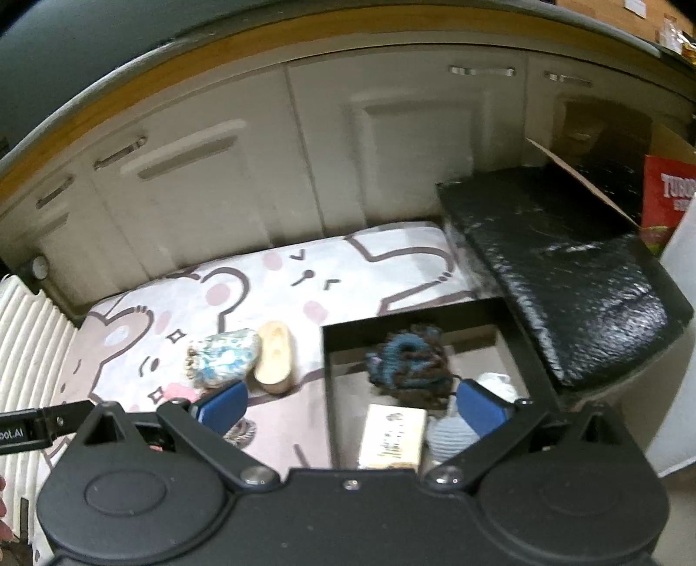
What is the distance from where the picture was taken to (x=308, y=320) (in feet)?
1.357

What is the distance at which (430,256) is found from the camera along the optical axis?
0.465 meters

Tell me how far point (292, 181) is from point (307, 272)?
0.138m

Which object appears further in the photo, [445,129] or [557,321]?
[445,129]

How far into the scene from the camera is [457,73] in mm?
336

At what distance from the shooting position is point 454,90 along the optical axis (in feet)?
1.195

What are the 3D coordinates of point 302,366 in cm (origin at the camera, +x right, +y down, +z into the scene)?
(-5.7, 7.3, 36.3)

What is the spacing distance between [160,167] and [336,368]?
0.376 m

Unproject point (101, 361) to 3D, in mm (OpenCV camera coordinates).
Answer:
(-424, 99, 420)

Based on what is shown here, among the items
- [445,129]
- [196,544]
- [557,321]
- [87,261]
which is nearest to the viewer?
[196,544]

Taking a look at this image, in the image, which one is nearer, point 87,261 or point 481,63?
point 481,63

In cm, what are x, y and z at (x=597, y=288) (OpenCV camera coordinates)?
(26.3, -1.5, 27.7)

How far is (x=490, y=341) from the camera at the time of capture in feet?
1.157

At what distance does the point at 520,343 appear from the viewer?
11.50 inches

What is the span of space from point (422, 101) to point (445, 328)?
306mm

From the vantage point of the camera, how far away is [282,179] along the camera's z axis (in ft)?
1.451

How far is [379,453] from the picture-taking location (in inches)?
10.20

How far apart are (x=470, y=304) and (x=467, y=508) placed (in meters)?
0.295

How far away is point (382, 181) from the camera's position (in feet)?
1.530

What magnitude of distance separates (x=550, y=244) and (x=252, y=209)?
419mm

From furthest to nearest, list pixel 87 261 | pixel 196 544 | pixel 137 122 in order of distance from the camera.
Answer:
1. pixel 87 261
2. pixel 137 122
3. pixel 196 544

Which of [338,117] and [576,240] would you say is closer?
[576,240]

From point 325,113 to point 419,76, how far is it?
0.137 metres
